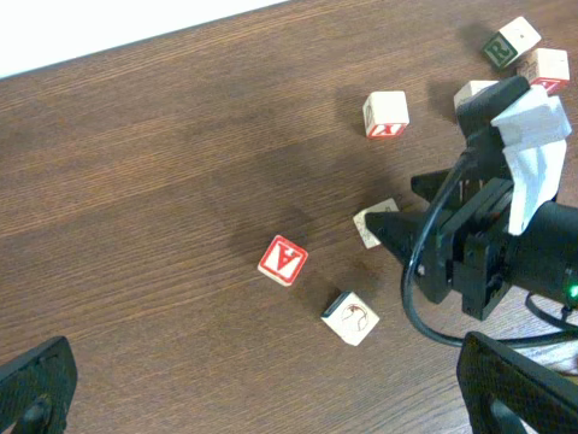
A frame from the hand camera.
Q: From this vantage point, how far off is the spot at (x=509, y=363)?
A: 8.0 centimeters
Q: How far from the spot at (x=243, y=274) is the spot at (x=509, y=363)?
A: 26.9 centimeters
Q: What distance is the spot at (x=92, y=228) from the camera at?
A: 32.9 centimeters
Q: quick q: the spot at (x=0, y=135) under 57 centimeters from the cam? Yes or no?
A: yes
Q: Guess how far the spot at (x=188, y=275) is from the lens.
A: 32.9 centimeters
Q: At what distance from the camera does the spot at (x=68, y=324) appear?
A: 31.0 centimeters
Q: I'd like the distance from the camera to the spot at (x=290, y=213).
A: 35.1 centimeters
